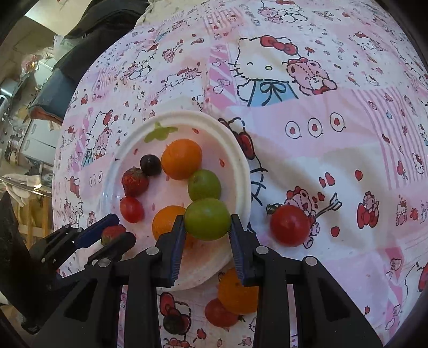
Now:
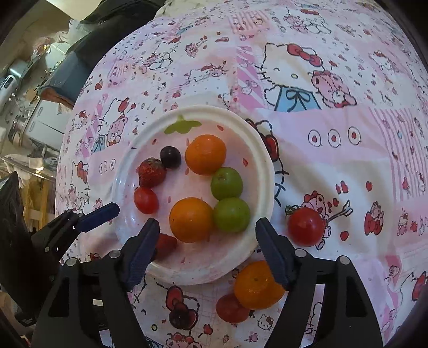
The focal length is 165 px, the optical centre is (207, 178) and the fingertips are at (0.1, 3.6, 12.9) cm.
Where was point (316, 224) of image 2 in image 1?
[299, 222]
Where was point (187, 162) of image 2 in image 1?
[163, 168]
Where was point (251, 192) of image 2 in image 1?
[230, 193]
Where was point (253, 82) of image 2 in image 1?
[226, 79]
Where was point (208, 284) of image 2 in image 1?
[195, 289]
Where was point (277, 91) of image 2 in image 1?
[251, 86]
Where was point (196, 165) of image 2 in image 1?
[169, 170]
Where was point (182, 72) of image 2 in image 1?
[160, 78]
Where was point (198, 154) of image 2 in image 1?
[172, 159]
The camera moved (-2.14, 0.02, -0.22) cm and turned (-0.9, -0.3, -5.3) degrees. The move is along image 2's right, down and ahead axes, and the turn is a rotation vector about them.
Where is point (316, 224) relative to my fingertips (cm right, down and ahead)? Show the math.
Same point in image 1: (299, 222)
Lens distortion: too large to triangulate
Estimated depth ≈ 10.5 cm
Right of the camera ≈ 8.5 cm
Down from the camera ≈ 3.6 cm
Offset = (right, down, depth) − fingertips = (8.5, 3.6, 10.5) − (0.1, 3.6, 12.9) = (8.4, 0.0, -2.4) cm
Would the fingertips close on that exact spot? no
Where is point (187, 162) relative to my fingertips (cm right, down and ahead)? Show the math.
Same point in image 1: (163, 168)
Lens distortion: small
Without the rotation = (163, 168) rotated by (0.9, 0.3, 5.3) degrees = (165, 161)
Shift in x = 165 − 187 = -22 px
Pixels from centre = 165 − 207 = -42 px
Depth = (focal length × move right − pixels from centre × move ahead) ÷ shift = (165 × (-2.14) − (-42) × (-0.22)) ÷ (-22) = (-353.1 − 9.24) ÷ (-22) = -362.34 ÷ (-22) = 16.5 cm
Right of the camera = (x − centre x) × depth ÷ focal length = (187 − 207) × 16.5 ÷ 165 = -2.0 cm
Down from the camera = (y − centre y) × depth ÷ focal length = (162 − 178) × 16.5 ÷ 165 = -1.6 cm
Offset = (right, down, depth) − fingertips = (-2.0, -1.6, 16.5) − (0.1, 3.6, 12.9) = (-2.1, -5.2, 3.6) cm
Would the fingertips close on that exact spot? no
